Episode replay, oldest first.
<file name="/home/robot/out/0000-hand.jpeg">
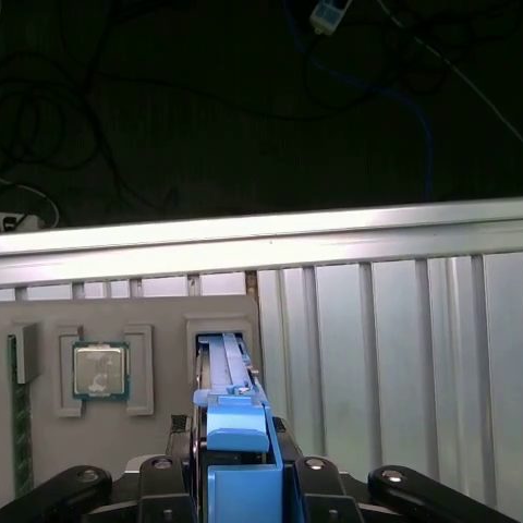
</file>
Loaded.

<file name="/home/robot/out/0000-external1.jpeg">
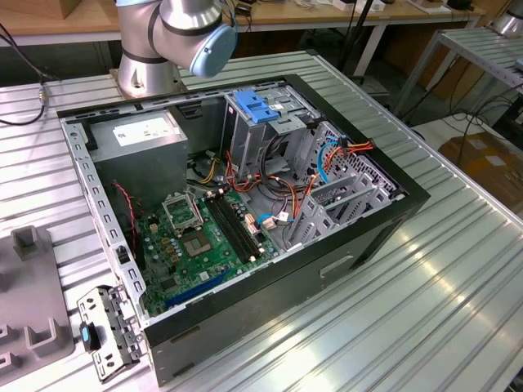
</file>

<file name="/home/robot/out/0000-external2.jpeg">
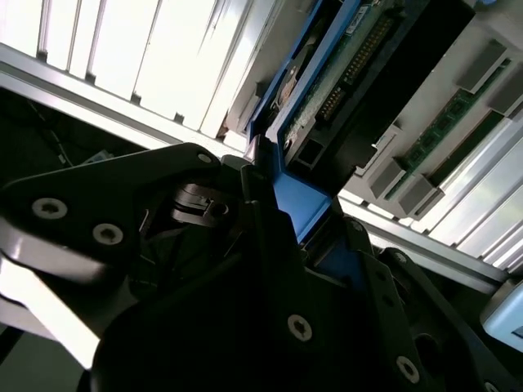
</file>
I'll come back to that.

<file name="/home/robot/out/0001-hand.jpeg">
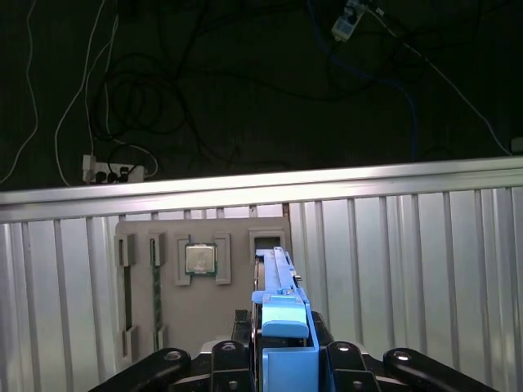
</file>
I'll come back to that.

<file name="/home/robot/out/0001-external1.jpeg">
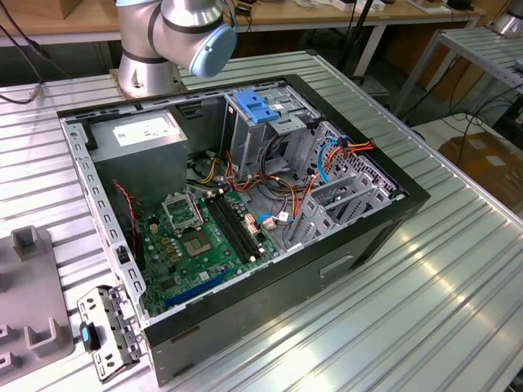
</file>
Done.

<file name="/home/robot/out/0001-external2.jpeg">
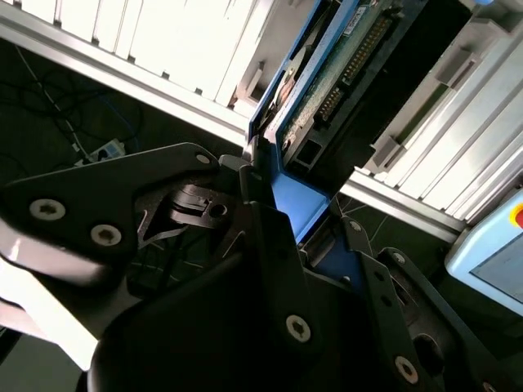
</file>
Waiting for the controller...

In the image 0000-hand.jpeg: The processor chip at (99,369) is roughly 3.5 centimetres across.
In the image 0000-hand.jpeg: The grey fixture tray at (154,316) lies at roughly 29.2 centimetres from the camera.
